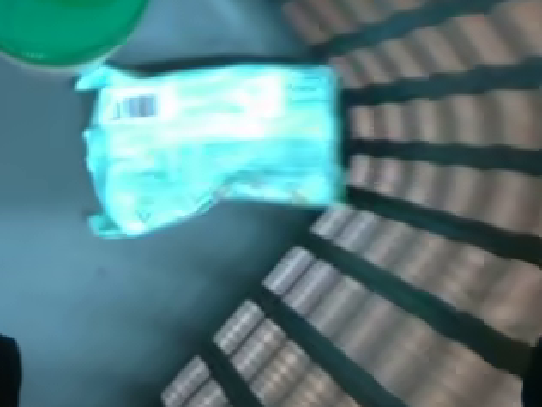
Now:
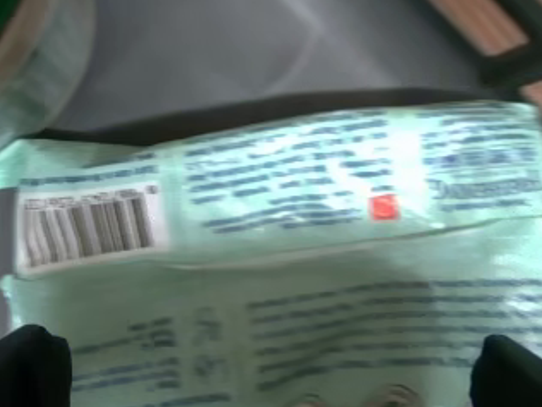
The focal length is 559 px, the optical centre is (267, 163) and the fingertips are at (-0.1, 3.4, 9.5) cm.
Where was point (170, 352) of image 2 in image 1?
[166, 162]
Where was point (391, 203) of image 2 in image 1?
[264, 105]
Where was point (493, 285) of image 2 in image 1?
[305, 141]
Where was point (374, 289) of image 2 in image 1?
[255, 141]
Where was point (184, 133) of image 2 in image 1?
[175, 68]
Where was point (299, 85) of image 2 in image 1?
[224, 49]
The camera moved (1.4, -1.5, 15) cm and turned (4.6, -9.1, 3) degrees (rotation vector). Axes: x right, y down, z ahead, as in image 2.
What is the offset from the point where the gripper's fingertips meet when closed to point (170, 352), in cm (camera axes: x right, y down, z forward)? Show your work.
Match in image 1: (166, 162)
Lens distortion: small
Without the rotation = (166, 162) rotated by (-4.6, 9.1, -3) degrees = (257, 210)
Shift in y = 210 − 352 = -142 px
Pixels from centre = 210 − 163 = 47 px
Depth = (focal length × move down − pixels from centre × move ahead) / shift = (559 × (-1.5) − 47 × 15) / (-142) = (-838.5 − 705) / (-142) = -1543.5 / (-142) = 10.9 cm
Right of the camera = (x − centre x) × depth / focal length = (170 − 267) × 10.9 / 559 = -1.9 cm
Down from the camera = (y − centre y) × depth / focal length = (352 − 163) × 10.9 / 559 = 3.7 cm
From the fingertips = (right, down, depth) − fingertips = (-1.9, 3.7, 10.9) − (-0.1, 3.4, 9.5) = (-1.8, 0.3, 1.4) cm
Would closing now pinch that exact spot? maybe
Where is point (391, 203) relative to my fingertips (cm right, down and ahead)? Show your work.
Match in image 1: (264, 105)
Lens distortion: small
Without the rotation = (264, 105) rotated by (-4.6, 9.1, -3) degrees = (351, 148)
Shift in y = 148 − 203 = -55 px
Pixels from centre = 148 − 163 = -15 px
Depth = (focal length × move down − pixels from centre × move ahead) / shift = (559 × (-1.5) − (-15) × 15) / (-55) = (-838.5 − (-225)) / (-55) = -613.5 / (-55) = 11.2 cm
Right of the camera = (x − centre x) × depth / focal length = (391 − 267) × 11.2 / 559 = 2.5 cm
Down from the camera = (y − centre y) × depth / focal length = (203 − 163) × 11.2 / 559 = 0.8 cm
From the fingertips = (right, down, depth) − fingertips = (2.5, 0.8, 11.2) − (-0.1, 3.4, 9.5) = (2.6, -2.6, 1.7) cm
Would closing now pinch that exact spot? no
